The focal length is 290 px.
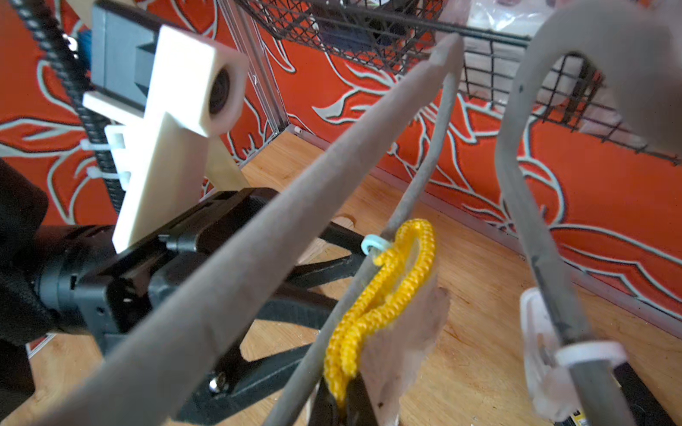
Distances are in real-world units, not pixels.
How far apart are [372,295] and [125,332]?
0.09m

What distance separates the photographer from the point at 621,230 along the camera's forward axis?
0.31m

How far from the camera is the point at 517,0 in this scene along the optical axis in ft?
0.48

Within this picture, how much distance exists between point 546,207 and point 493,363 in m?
0.18

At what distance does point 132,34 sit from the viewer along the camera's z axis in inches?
4.07

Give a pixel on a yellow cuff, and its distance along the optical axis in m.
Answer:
(380, 301), 0.096 m

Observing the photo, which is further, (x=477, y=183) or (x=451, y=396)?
(x=477, y=183)

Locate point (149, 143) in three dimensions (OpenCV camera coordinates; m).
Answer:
(-0.075, -0.025, 0.115)

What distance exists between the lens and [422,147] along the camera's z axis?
426 mm

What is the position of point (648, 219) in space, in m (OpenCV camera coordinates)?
(0.304, 0.007, 0.285)

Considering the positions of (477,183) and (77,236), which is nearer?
(77,236)

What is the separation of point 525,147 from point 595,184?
0.07 m

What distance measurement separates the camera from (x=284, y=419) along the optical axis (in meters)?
0.08

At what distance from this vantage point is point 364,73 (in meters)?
0.41

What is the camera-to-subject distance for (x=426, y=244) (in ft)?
0.35

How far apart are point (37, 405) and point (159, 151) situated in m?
0.50

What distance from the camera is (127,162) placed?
0.13m

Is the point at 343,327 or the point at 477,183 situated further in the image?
the point at 477,183
